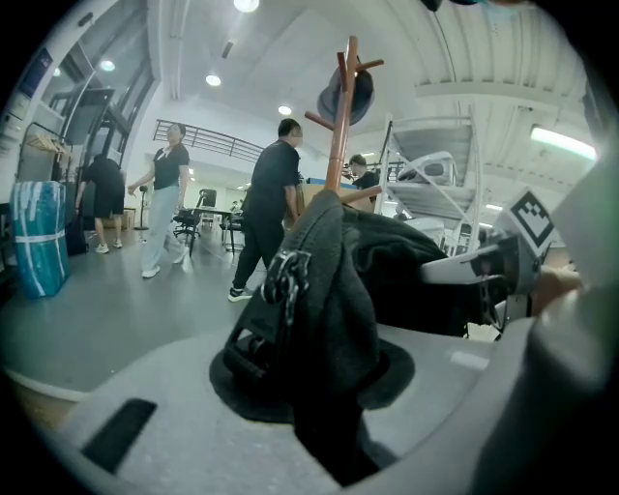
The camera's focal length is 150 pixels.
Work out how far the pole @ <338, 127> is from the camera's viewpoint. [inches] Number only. 10.2
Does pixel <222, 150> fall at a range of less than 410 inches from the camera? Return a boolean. True
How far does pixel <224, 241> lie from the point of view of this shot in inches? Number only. 110.7
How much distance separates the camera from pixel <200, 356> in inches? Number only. 23.5
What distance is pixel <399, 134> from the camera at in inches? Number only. 32.0
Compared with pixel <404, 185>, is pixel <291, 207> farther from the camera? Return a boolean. True
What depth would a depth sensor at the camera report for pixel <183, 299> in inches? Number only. 39.8
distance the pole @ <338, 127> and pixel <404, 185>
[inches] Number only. 30.0
